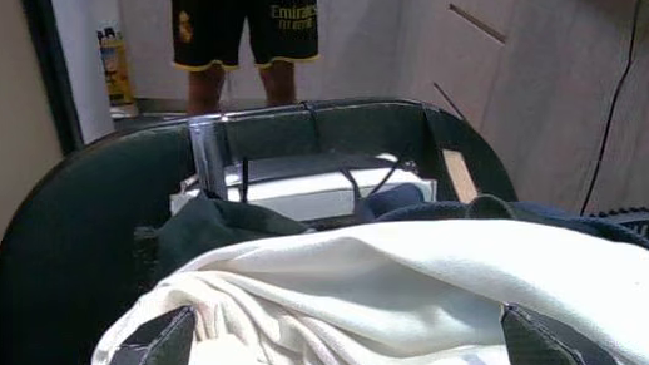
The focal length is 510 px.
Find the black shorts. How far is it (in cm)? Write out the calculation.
Pixel: (198, 15)
Endpoints: (172, 15), (316, 9)
Span in pixels = sqrt((316 - 172)**2 + (15 - 9)**2) = 144 px
Physical span ~ 30.1 cm
Distance = focal length * physical span / span in pixels = 510 * 30.1 / 144 = 106.6 cm
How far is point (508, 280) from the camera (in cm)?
11.4
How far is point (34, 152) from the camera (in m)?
0.853
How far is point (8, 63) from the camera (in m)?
0.796
